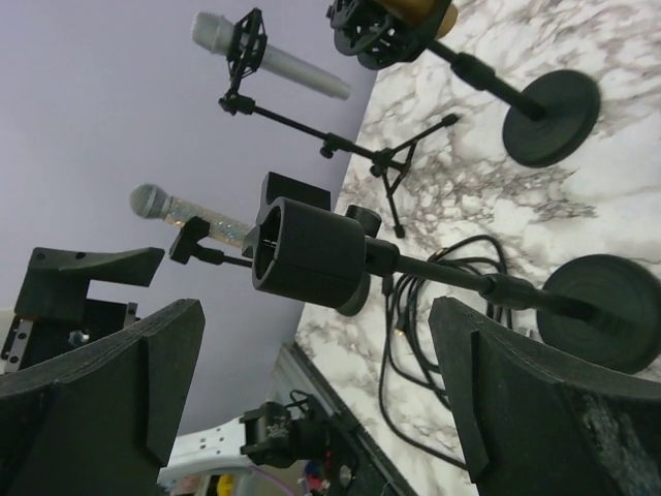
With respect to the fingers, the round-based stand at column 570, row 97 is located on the right.
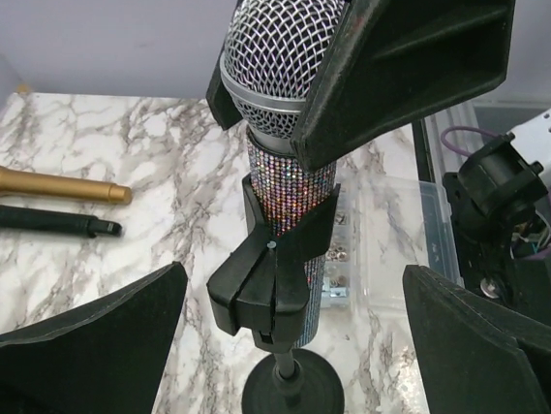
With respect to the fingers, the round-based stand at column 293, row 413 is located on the left.
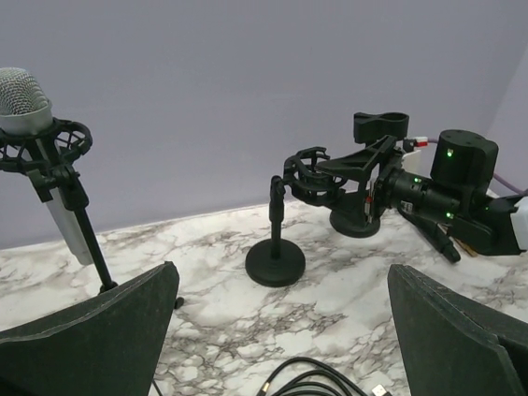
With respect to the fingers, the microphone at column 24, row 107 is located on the left.
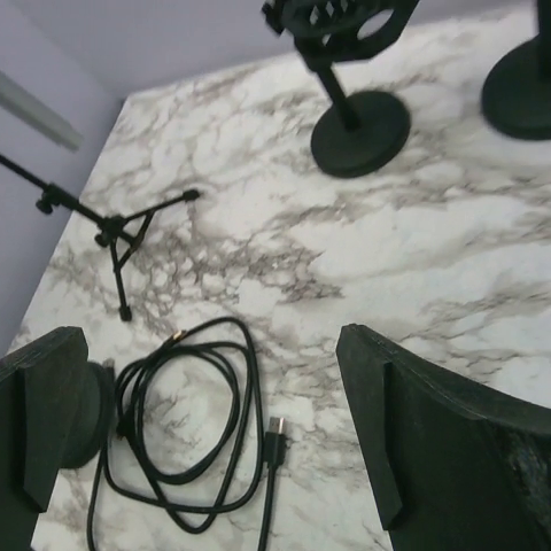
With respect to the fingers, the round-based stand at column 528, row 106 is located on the right.
